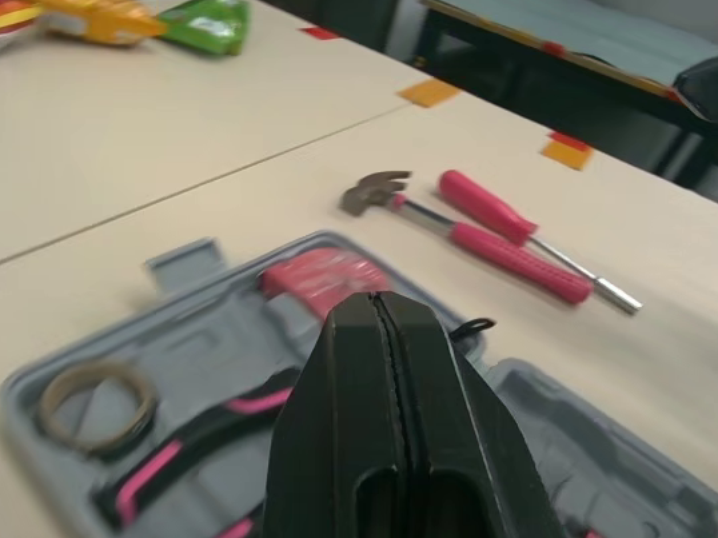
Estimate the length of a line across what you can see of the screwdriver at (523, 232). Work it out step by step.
Actual size ≈ 17.2 cm
Edge pixels: (441, 178), (639, 310)
Size in pixels = √((639 − 441)² + (310 − 178)²) = 238 px
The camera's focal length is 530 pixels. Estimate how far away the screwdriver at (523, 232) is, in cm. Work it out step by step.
Depth = focal length × actual size ÷ size in pixels = 530 × 17.2 ÷ 238 = 38.3 cm
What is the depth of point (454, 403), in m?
0.066
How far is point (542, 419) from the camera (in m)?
0.252
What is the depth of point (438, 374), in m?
0.070
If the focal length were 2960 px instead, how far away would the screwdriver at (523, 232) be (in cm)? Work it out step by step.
Depth = focal length × actual size ÷ size in pixels = 2960 × 17.2 ÷ 238 = 213.9 cm
